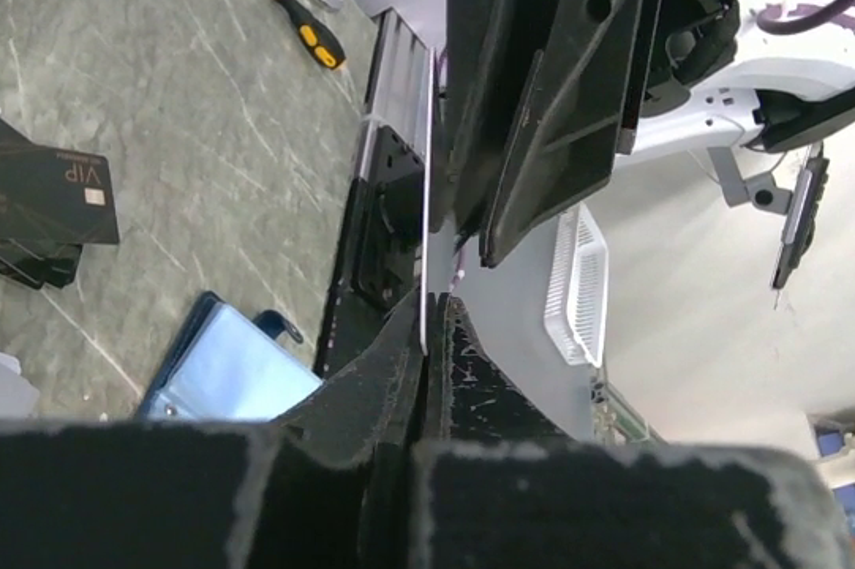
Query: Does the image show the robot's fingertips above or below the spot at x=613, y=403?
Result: above
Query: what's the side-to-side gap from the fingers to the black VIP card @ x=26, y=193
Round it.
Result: 0.22 metres to the left
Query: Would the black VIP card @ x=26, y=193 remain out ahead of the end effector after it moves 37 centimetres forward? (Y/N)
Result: N
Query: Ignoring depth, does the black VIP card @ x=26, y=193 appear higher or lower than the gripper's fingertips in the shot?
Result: higher
